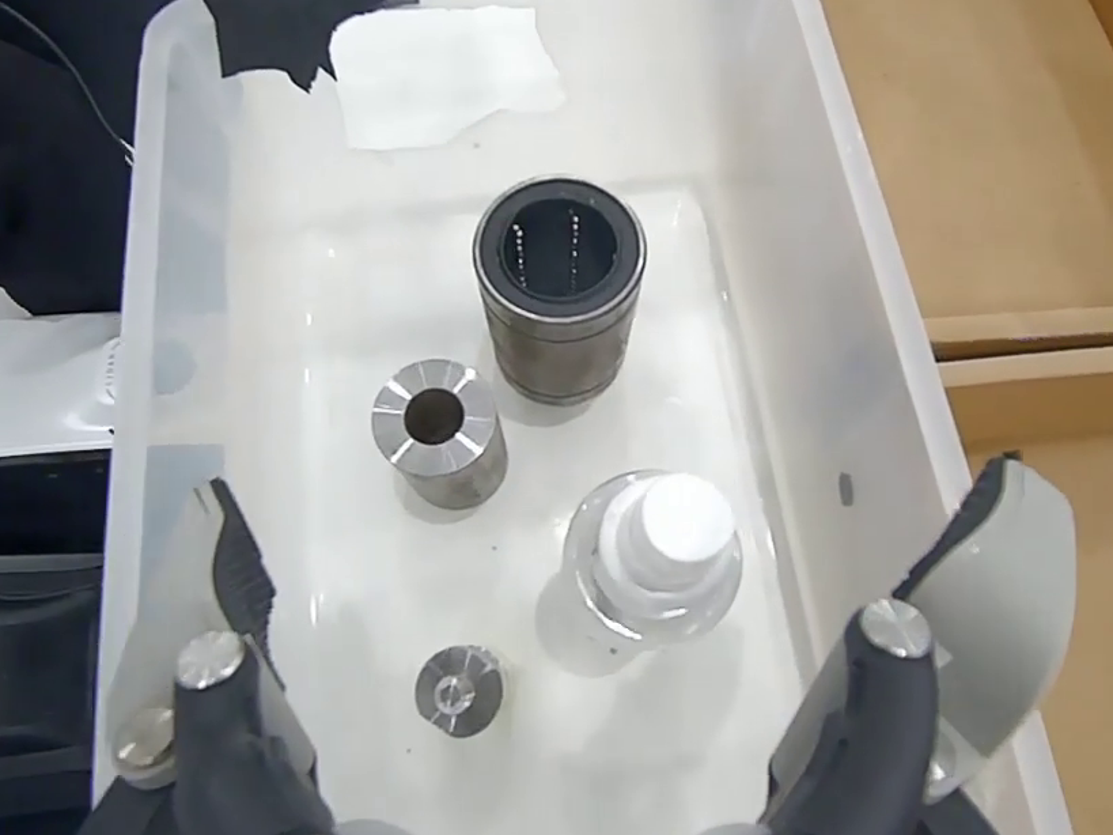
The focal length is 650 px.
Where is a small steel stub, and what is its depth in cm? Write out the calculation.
Pixel: (460, 687)
Opposite edges: (459, 646), (459, 737)
Apparent span = 737 - 646 = 91 px
Actual span: about 2.4 cm
Depth = focal length * actual span / apparent span = 650 * 2.4 / 91 = 17.1 cm
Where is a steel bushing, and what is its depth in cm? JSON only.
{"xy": [438, 433], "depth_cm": 20.8}
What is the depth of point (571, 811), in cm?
21.4
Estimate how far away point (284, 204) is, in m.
0.27
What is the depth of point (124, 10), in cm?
49.1
